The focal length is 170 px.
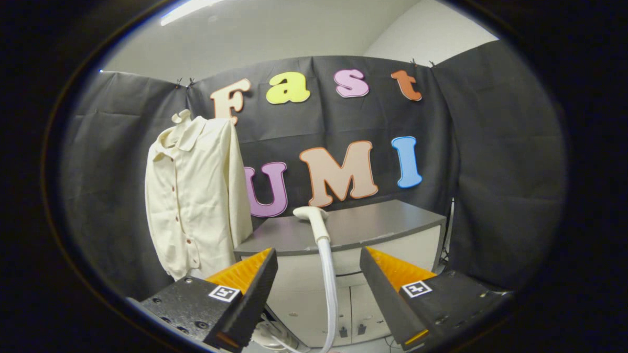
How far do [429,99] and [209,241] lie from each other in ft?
4.131

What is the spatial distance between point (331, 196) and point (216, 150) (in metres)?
0.536

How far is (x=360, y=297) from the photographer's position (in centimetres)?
29.9

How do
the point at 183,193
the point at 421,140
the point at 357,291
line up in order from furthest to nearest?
the point at 421,140
the point at 183,193
the point at 357,291

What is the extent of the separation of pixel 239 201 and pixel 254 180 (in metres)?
0.386

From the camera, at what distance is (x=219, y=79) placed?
766mm

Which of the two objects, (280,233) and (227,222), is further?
(280,233)

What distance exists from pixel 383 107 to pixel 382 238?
0.750 meters

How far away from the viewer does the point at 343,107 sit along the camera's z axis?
758 mm

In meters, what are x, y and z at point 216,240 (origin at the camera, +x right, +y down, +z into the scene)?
(-0.246, 0.182, 0.340)

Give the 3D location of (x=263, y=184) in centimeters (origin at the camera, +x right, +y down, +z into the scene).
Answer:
(-23.4, 4.3, 76.7)

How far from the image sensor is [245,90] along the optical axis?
0.758 meters

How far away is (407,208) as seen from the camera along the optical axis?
0.485 metres

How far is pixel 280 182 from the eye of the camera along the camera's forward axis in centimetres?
76.5

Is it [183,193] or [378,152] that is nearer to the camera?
[183,193]

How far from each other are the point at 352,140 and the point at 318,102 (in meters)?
0.277

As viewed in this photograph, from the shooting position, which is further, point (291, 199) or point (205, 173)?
point (291, 199)

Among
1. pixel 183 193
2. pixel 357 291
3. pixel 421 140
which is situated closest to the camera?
pixel 357 291

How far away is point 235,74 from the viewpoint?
76.6 centimetres

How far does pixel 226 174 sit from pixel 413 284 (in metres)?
0.438

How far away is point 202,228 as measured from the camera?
34.6cm

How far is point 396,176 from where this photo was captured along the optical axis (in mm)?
757

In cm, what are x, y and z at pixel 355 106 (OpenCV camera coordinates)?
(20.1, -40.4, 75.7)
